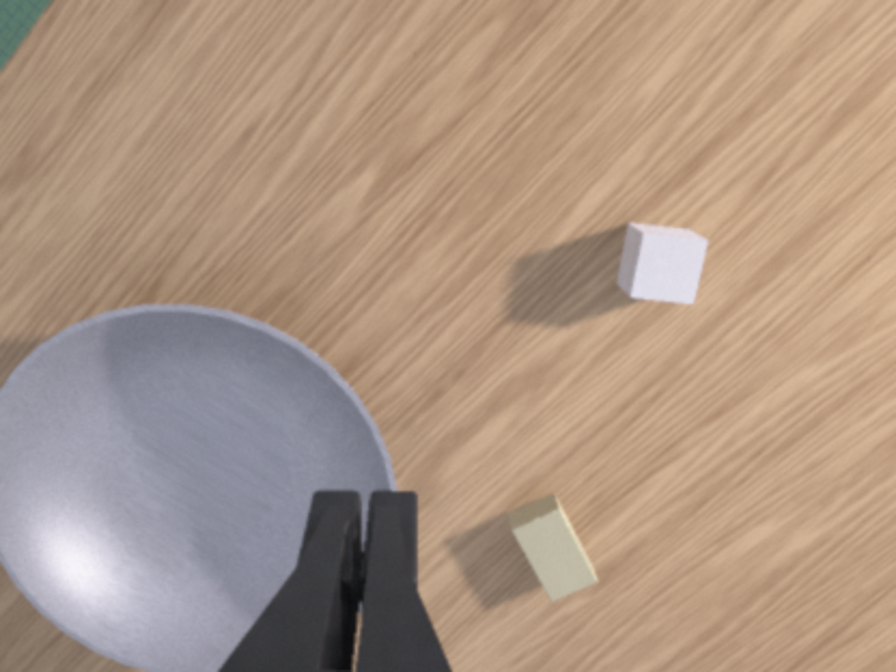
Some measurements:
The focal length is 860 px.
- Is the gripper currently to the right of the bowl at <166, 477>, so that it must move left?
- yes
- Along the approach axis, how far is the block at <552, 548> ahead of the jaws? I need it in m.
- 0.239 metres
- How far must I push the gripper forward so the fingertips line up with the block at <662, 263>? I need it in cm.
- 23.2 centimetres
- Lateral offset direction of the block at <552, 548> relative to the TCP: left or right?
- right
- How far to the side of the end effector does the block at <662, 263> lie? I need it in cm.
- 12.0 centimetres to the right
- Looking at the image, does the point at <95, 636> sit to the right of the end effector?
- no
